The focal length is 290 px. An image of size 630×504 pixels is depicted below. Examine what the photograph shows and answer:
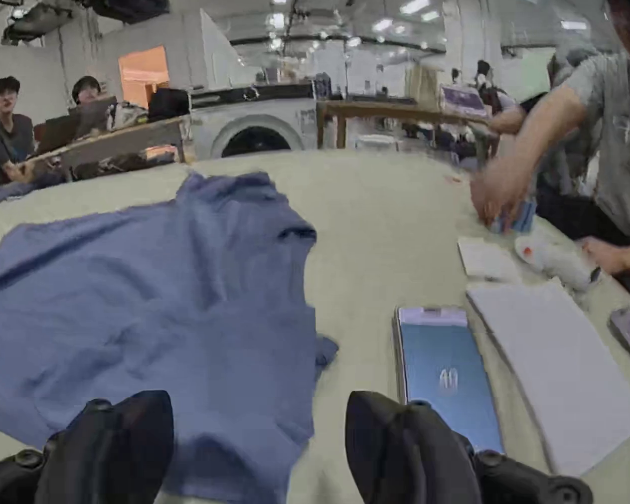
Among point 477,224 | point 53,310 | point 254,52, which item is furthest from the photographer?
point 254,52

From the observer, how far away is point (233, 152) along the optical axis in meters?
1.294

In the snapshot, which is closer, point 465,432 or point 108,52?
point 465,432

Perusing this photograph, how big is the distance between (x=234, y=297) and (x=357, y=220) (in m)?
0.249

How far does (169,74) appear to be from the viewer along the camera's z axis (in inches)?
185.68

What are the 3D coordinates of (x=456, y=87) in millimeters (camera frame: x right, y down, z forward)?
(951, -1040, 1522)

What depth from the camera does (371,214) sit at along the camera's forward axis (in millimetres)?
464

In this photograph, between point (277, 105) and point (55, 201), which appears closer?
point (55, 201)

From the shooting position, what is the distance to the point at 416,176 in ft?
2.345

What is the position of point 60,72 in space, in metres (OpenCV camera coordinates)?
(-4.884, -3.897, 3.411)

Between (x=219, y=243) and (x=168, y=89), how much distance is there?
124.3cm

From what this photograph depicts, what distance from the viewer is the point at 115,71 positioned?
429.2cm

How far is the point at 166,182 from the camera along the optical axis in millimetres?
710

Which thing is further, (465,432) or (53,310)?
(53,310)

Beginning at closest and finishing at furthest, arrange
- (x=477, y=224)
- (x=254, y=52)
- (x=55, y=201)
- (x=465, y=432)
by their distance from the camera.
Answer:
1. (x=465, y=432)
2. (x=477, y=224)
3. (x=55, y=201)
4. (x=254, y=52)

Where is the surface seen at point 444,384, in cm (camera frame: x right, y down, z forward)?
(9.8, 9.2, 18.2)

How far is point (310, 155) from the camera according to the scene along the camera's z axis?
3.124 ft

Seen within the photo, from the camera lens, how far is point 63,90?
3.622m

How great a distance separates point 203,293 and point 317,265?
0.130 m

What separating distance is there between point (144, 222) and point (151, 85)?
20.968 ft

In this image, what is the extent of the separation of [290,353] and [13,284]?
420mm

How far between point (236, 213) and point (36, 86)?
636.9 centimetres

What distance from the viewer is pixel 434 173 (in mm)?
765
